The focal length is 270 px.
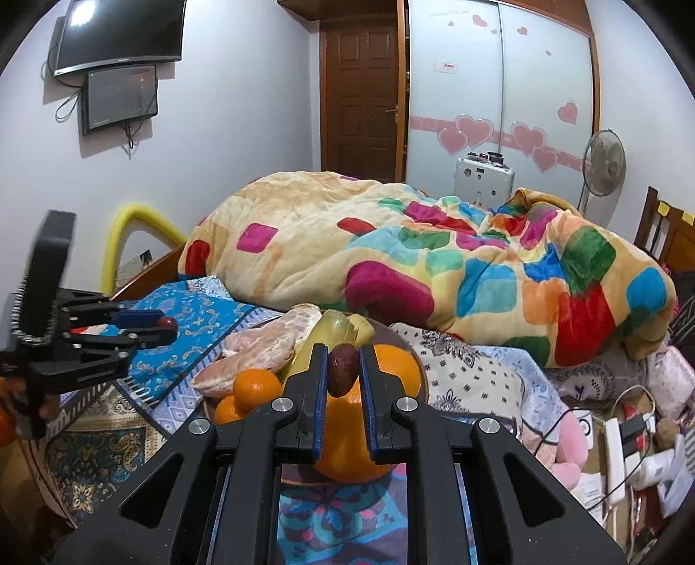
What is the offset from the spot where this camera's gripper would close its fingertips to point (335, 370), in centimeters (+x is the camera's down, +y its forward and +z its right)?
(-0.2, -2.2, -0.3)

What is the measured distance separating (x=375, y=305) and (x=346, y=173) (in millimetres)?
2495

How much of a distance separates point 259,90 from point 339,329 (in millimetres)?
2142

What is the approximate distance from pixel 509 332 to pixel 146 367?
20.83 inches

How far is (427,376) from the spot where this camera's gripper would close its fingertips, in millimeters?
143

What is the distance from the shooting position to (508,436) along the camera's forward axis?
0.185 feet

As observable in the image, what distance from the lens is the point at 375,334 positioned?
274mm

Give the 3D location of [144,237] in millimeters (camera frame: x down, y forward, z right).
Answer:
(-258, 1094, -997)

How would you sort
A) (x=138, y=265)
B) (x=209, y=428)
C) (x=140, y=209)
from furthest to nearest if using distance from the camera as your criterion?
(x=138, y=265) > (x=140, y=209) > (x=209, y=428)

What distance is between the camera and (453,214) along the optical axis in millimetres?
841

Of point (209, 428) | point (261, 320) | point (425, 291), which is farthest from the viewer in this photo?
point (425, 291)

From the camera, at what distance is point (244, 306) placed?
0.35m

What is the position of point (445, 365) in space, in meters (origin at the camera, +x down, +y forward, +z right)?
(0.074, 0.239, 0.102)

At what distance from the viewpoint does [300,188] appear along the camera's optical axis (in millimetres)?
766

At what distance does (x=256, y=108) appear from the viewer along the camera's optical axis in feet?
5.31

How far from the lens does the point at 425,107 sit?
1524 millimetres

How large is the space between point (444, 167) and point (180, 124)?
1752mm

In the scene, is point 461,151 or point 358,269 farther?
point 461,151

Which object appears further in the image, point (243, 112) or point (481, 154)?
point (243, 112)

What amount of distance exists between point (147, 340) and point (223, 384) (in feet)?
0.25

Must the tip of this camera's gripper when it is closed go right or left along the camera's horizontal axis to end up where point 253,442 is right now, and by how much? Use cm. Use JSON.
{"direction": "left", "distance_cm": 2.3}

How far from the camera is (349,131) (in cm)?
235.3

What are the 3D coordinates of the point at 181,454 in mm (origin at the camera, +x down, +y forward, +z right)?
(43, 51, -41)

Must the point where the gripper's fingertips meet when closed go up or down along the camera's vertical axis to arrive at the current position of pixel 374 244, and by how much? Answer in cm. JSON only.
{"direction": "up", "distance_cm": 11.6}

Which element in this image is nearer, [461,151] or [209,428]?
[209,428]

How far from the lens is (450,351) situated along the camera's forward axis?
25.3 centimetres

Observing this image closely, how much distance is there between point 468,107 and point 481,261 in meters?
1.62
